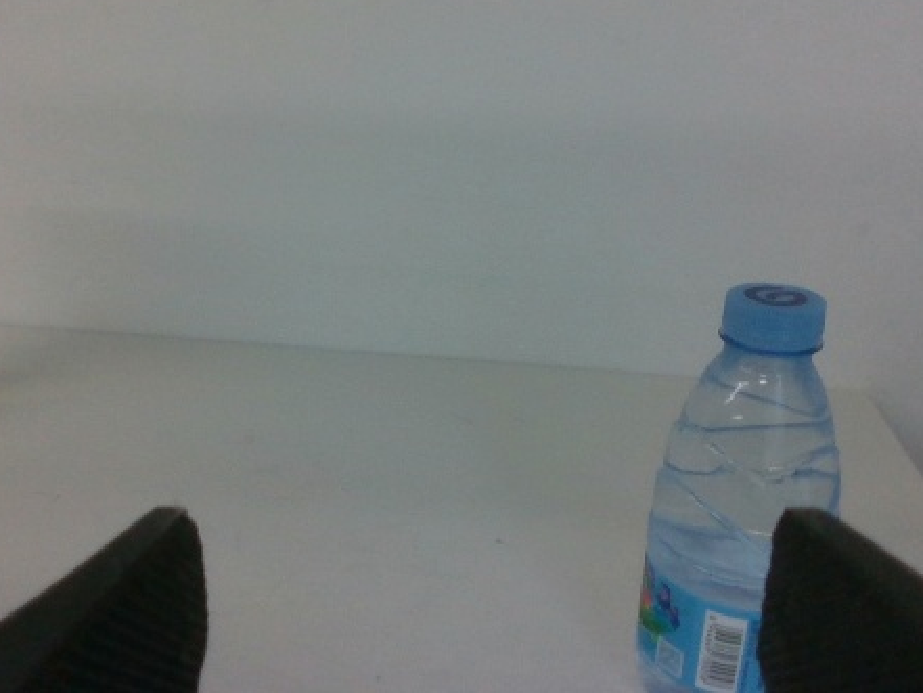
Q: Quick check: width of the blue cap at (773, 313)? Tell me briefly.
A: The span of the blue cap at (773, 313) from edge to edge is 3 cm.
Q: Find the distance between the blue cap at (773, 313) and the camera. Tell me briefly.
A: From where the picture was taken, the blue cap at (773, 313) is about 30 cm away.
